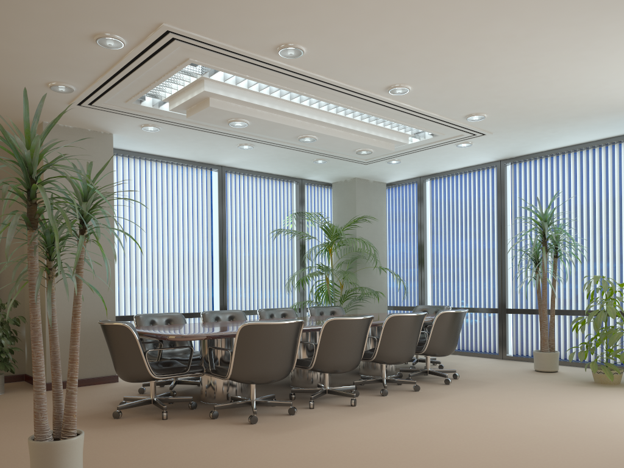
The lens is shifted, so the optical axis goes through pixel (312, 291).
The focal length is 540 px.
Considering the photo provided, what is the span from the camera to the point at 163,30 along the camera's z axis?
3941 millimetres

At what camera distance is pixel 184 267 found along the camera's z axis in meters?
8.01

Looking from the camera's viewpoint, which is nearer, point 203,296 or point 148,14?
point 148,14

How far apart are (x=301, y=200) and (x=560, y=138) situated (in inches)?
165

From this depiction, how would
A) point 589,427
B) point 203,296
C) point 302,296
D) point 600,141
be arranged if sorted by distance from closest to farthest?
point 589,427 → point 600,141 → point 203,296 → point 302,296

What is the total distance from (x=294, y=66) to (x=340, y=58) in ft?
1.36

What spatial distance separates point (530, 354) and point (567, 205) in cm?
222

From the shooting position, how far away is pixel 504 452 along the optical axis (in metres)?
3.62

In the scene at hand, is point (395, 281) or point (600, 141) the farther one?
point (395, 281)

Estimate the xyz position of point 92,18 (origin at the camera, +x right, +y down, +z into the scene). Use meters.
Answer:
(-1.54, -1.92, 3.79)

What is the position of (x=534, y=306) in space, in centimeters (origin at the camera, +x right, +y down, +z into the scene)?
(328, 22, 793)

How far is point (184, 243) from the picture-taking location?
8.02 metres

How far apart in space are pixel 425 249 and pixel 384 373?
3.99 meters

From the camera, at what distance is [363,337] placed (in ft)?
16.9

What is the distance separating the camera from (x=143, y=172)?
25.0 ft

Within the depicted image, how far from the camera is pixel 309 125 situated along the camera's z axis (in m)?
5.90

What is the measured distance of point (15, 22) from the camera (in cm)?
384

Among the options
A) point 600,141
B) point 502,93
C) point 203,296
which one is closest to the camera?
point 502,93

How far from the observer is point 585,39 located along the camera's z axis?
4.21 meters

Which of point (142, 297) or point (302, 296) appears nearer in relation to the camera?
point (142, 297)

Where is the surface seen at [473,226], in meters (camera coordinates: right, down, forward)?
(2.60, -1.04, 8.67)

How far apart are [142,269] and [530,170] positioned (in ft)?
19.2

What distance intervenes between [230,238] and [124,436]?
4848 mm
